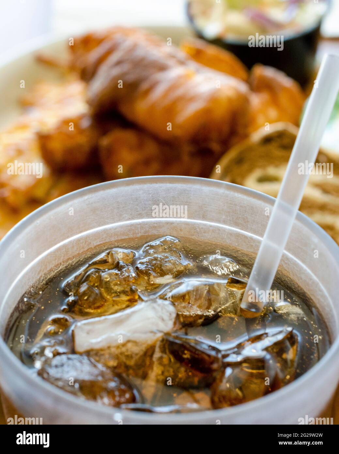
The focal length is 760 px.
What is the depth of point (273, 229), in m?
0.195
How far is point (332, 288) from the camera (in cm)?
19.6
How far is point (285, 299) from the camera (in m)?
0.205
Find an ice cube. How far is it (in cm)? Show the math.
Position in the image: (125, 326)
Endpoints: (74, 339), (175, 312)
Apparent span = √((175 − 74)² + (339 − 312)²) = 105 px
Actual span ≈ 2.7 cm
Depth = focal length × actual span ÷ apparent span = 760 × 2.7 ÷ 105 = 19.5 cm
